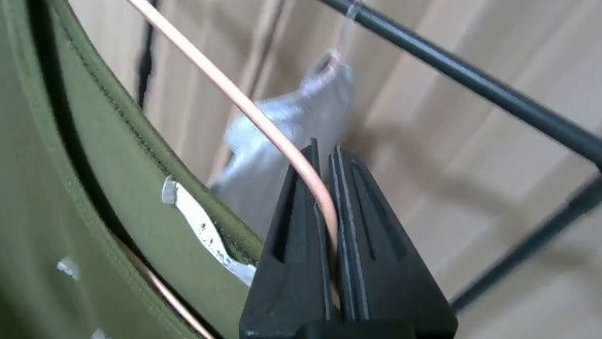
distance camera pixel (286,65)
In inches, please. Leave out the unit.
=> 29.0
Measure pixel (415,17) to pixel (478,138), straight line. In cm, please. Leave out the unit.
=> 20.8
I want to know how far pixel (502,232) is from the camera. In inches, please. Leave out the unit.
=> 22.4
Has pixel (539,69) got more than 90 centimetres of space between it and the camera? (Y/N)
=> N
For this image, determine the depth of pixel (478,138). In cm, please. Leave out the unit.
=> 52.3
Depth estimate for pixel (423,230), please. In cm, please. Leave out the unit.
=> 65.3
